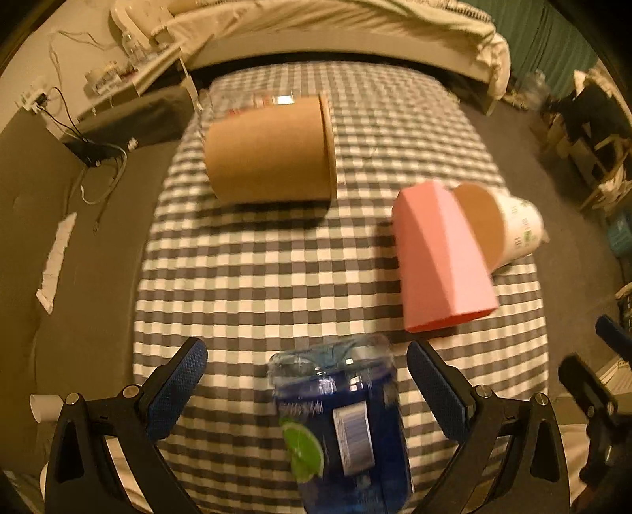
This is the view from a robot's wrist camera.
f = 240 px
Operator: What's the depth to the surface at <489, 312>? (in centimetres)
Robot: 11.4cm.
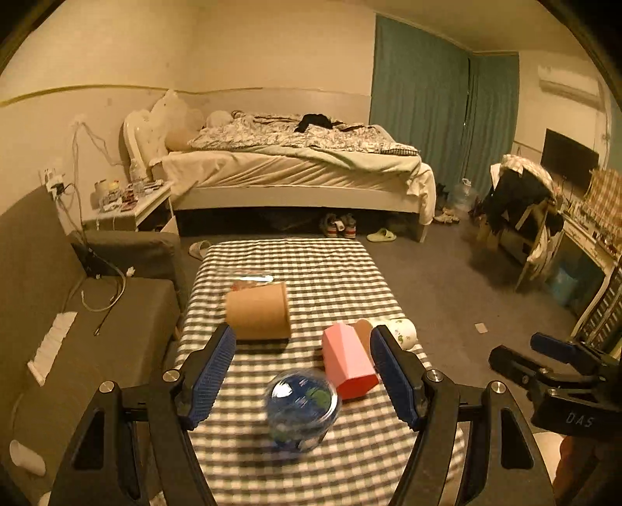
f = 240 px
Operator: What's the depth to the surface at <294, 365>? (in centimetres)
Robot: 32.6cm.
